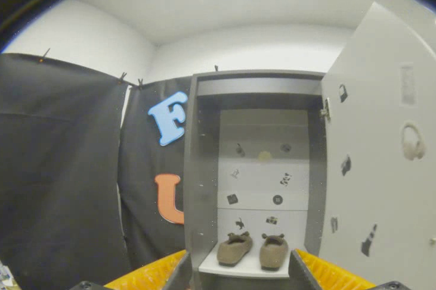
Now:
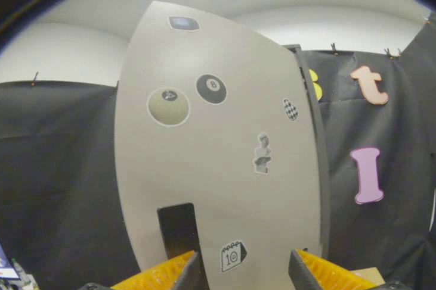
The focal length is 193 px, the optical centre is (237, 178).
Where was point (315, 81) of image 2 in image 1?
hidden
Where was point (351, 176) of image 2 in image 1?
hidden
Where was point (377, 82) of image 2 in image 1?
hidden
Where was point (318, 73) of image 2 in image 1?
hidden
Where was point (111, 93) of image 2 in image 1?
[117, 84]
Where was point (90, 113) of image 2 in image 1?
[90, 101]
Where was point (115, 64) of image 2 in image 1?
[125, 55]
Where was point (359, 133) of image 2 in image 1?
hidden
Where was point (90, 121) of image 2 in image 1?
[89, 109]
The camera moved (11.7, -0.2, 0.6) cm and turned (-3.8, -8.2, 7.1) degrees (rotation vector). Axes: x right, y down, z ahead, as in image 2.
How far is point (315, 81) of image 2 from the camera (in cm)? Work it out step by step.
Same point in image 1: hidden, so can't triangulate
Depth ≈ 86.2 cm
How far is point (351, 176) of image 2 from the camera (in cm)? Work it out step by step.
Same point in image 1: hidden, so can't triangulate
Depth ≈ 84.3 cm
